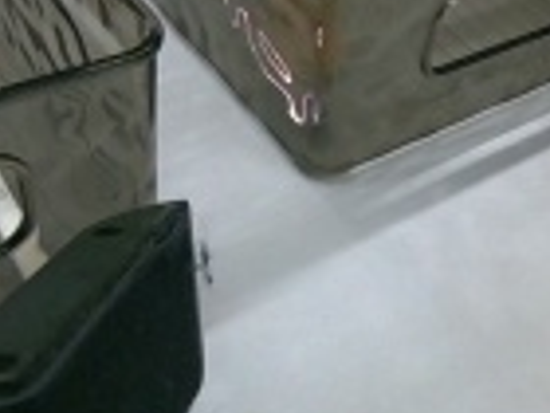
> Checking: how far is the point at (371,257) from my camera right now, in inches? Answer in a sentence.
The point at (371,257) sits 9.8 inches from the camera.
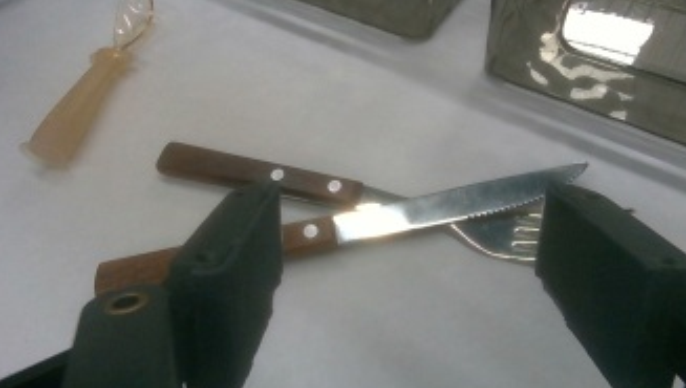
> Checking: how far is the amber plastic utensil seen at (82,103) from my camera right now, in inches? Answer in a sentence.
The amber plastic utensil seen at (82,103) sits 9.7 inches from the camera.
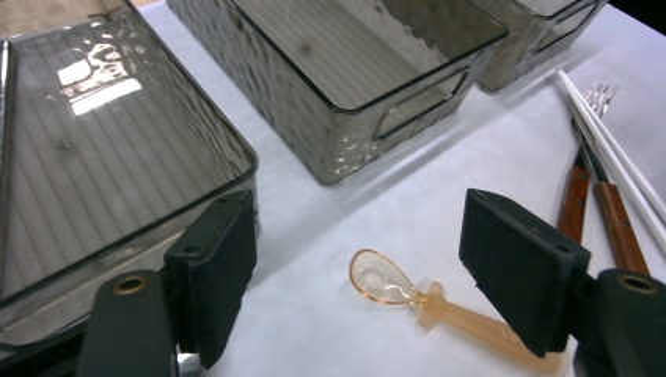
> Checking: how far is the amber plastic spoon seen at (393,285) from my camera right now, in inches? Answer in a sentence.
The amber plastic spoon seen at (393,285) sits 8.2 inches from the camera.
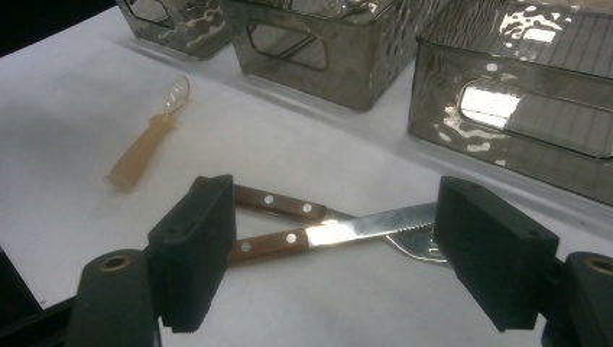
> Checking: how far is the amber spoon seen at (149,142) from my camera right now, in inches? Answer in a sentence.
The amber spoon seen at (149,142) sits 10.3 inches from the camera.
